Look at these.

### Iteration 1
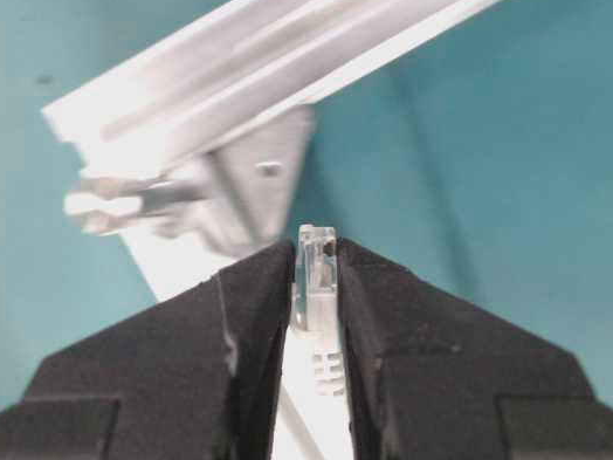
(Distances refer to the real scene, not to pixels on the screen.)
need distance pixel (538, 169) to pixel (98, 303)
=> 13.8 cm
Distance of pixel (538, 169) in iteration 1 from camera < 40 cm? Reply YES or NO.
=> YES

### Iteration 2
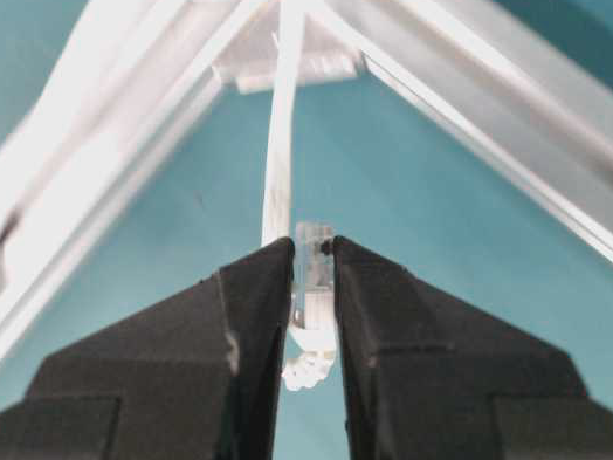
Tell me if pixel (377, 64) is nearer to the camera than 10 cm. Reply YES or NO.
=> NO
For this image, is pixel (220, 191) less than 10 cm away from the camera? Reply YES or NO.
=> NO
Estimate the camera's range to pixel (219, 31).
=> 20.7 cm
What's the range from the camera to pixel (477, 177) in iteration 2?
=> 22.1 cm
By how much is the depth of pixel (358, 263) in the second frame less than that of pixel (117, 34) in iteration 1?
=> 10.2 cm

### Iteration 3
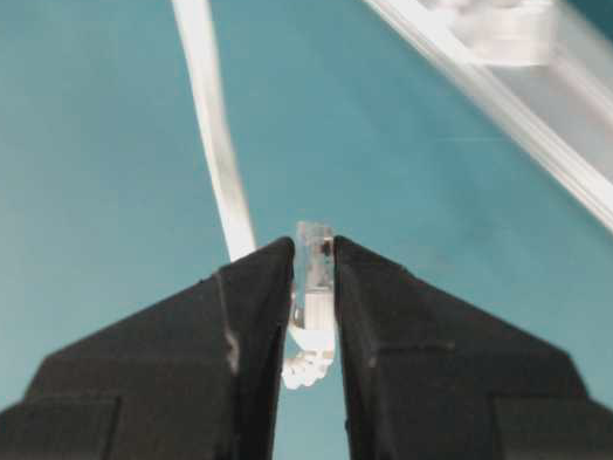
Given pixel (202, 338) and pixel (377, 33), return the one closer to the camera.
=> pixel (202, 338)
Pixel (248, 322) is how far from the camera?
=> 9.5 cm

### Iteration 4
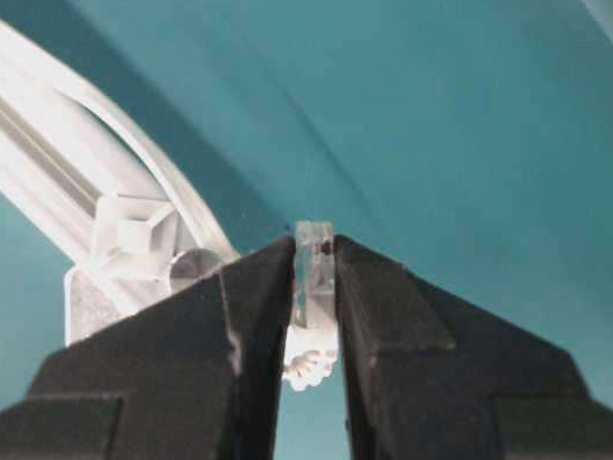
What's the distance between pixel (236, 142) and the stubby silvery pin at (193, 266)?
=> 6.6 cm

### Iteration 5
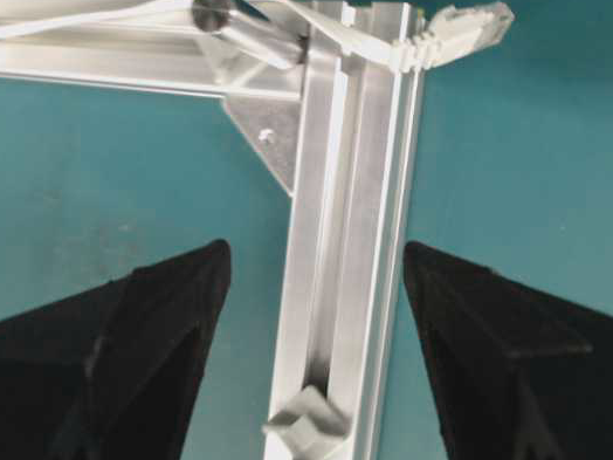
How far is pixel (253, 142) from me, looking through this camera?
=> 23.5 cm
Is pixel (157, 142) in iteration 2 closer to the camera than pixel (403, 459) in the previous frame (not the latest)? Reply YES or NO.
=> NO
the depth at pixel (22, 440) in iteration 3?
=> 6.9 cm
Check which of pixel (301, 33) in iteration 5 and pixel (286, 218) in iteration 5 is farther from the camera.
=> pixel (286, 218) in iteration 5
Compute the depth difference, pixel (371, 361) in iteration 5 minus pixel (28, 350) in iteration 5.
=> 14.4 cm
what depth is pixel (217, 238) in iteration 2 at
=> 23.5 cm
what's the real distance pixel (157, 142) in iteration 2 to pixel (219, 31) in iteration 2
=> 4.0 cm
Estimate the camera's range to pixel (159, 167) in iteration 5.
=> 27.7 cm
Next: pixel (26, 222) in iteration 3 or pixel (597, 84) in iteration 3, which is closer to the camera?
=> pixel (597, 84) in iteration 3
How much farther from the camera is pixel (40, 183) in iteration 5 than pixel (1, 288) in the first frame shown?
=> 6.2 cm
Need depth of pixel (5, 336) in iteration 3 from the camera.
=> 25.5 cm
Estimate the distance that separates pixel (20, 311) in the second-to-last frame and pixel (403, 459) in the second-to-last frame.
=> 16.4 cm
